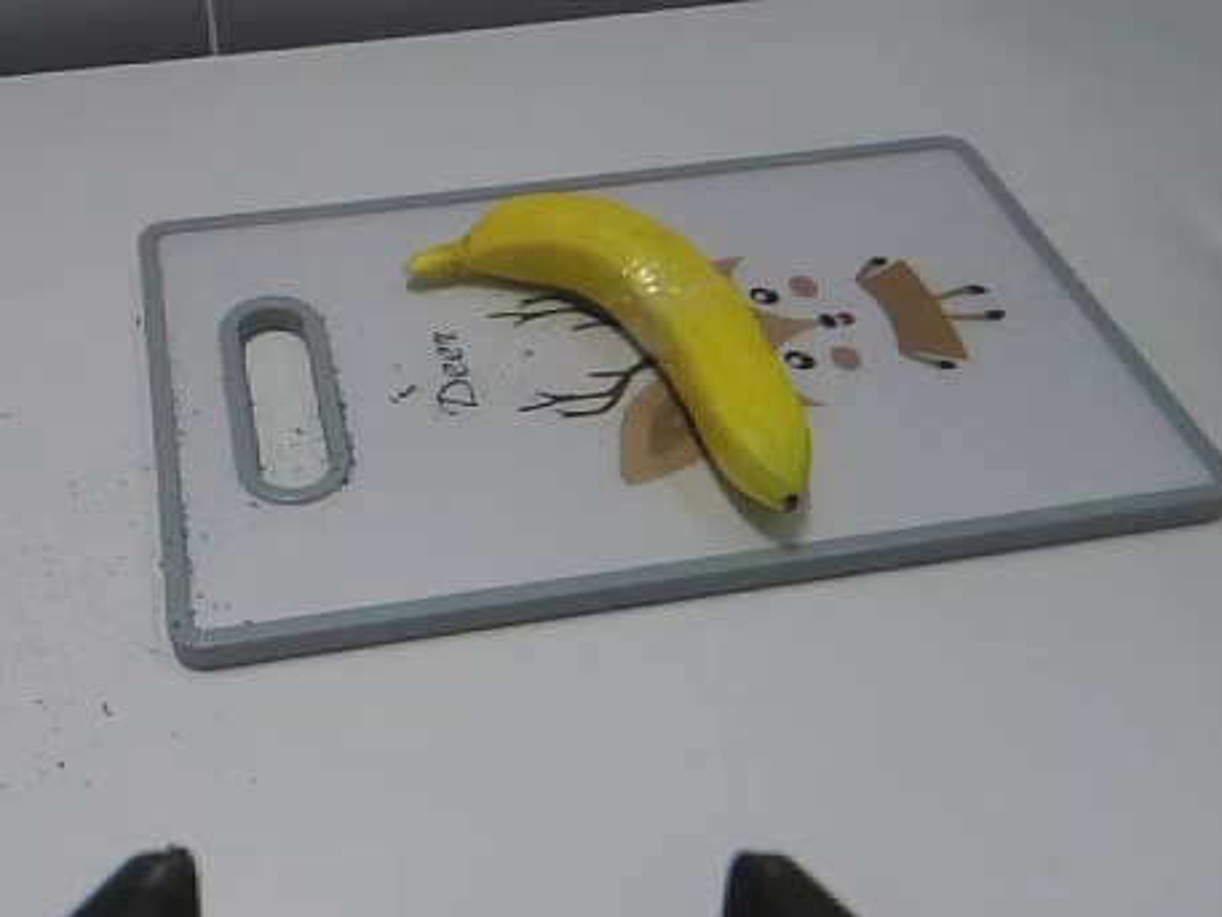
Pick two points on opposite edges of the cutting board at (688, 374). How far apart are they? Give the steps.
Actual span ≈ 35.3 cm
Endpoints: (157, 450), (1102, 315)
Apparent span = √((1102 - 157)² + (450 - 315)²) = 955 px
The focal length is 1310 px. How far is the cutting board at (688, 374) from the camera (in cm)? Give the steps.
Depth = focal length · actual span / apparent span = 1310 · 35.3 / 955 = 48.4 cm
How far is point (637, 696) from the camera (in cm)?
40.1
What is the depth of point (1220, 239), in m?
0.525
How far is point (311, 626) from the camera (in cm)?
41.1
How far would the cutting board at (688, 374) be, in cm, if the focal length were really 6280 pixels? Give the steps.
Depth = focal length · actual span / apparent span = 6280 · 35.3 / 955 = 232.1 cm
